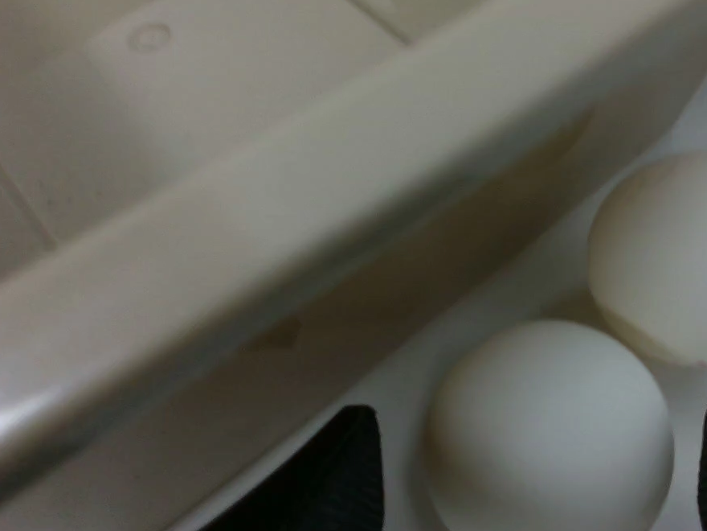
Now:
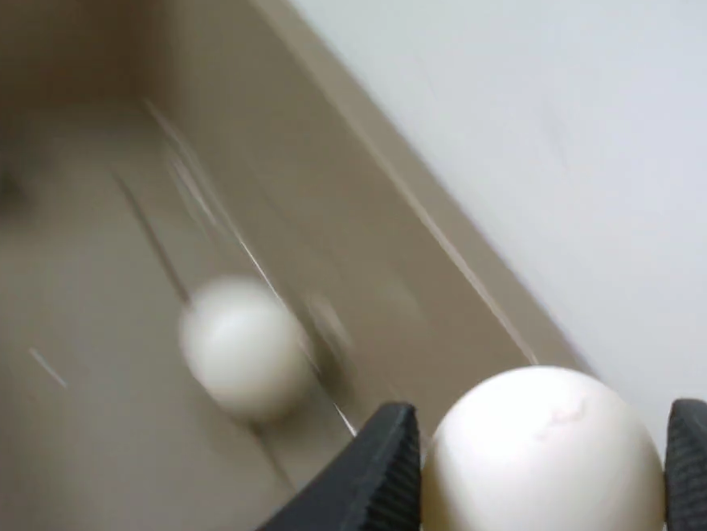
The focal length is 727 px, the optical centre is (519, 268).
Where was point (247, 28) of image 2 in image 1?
out of view
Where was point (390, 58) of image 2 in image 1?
out of view
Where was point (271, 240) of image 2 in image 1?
out of view
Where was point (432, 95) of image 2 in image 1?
out of view
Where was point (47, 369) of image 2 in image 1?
[134, 46]
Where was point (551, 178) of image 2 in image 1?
out of view
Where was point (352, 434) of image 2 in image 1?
[537, 27]
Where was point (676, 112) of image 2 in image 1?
out of view
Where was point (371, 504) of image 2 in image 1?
on the gripper
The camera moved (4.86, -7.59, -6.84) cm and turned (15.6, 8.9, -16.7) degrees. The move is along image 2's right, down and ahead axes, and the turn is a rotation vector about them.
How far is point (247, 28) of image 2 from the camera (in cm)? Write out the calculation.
In image 1: out of view, so can't triangulate
Depth by eye ≈ 29.9 cm
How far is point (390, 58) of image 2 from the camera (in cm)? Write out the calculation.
In image 1: out of view, so can't triangulate
Depth by eye ≈ 27.8 cm
